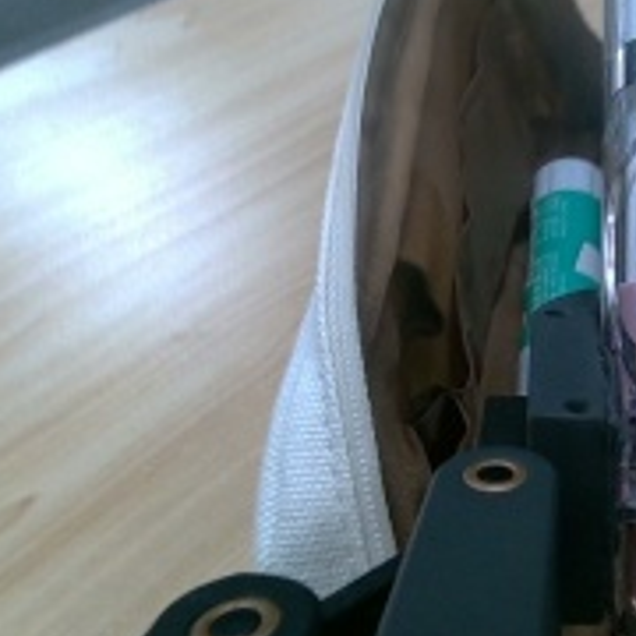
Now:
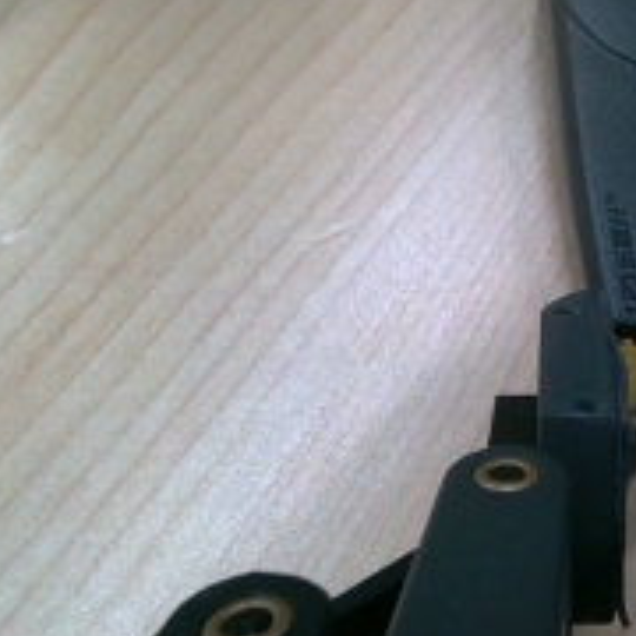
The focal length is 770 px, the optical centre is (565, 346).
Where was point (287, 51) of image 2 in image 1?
out of view
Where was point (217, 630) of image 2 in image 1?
on the gripper
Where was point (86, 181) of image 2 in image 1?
out of view
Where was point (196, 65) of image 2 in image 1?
out of view
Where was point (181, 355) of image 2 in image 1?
out of view
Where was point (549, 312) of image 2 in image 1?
on the gripper
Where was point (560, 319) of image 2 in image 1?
on the gripper
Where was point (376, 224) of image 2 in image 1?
out of view
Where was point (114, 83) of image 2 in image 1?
out of view
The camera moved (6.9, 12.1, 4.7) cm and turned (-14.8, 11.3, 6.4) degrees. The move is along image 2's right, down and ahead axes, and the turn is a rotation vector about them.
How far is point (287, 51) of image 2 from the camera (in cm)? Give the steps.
Same point in image 1: out of view, so can't triangulate
Depth ≈ 13.0 cm
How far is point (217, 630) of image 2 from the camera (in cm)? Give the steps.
Same point in image 1: it moves with the camera, so can't triangulate
Depth ≈ 5.5 cm
